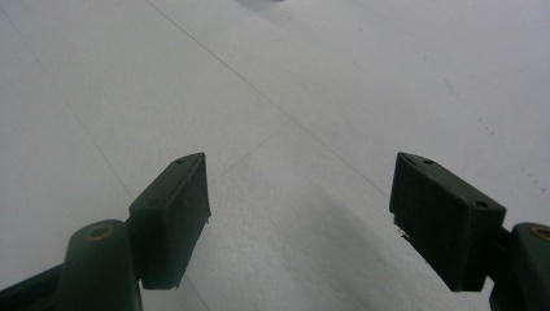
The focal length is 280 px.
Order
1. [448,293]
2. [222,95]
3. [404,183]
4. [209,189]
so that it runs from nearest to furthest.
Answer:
[404,183], [448,293], [209,189], [222,95]

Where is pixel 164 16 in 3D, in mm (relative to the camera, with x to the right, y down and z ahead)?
(-86, -108, 218)

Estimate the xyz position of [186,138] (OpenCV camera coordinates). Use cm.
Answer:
(-5.0, -1.0, 16.0)

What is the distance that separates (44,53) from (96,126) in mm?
89

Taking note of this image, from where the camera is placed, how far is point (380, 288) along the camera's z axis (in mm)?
118

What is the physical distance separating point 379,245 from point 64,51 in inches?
9.57

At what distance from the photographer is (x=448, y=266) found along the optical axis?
7.3 centimetres

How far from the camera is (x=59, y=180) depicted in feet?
0.49

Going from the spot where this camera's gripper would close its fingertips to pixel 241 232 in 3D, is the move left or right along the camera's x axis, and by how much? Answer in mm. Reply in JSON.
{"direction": "left", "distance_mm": 24}

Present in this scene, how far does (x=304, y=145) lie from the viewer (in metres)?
0.15

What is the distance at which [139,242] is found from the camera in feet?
0.22

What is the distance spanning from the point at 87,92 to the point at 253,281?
0.16 m

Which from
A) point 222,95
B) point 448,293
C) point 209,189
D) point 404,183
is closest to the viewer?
point 404,183

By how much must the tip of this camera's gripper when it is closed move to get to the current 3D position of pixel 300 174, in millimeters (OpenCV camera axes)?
(4, 3, 34)

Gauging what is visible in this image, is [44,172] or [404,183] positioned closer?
[404,183]

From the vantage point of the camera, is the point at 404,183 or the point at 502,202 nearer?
the point at 404,183

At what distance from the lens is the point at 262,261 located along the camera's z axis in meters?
0.13

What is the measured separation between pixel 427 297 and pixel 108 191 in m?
0.16

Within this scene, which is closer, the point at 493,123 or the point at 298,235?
the point at 298,235

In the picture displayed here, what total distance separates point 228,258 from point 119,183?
7.2 centimetres

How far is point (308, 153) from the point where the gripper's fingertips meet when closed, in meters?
0.04

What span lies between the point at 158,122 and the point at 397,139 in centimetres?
13.7

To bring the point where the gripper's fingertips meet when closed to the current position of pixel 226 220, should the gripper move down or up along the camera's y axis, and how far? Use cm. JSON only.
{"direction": "down", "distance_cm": 2.5}

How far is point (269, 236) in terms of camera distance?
131 millimetres

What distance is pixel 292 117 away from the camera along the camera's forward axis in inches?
6.47

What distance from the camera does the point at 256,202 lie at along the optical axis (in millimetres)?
140

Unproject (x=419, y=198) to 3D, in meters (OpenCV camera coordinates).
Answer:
(0.043, 0.013, 0.084)
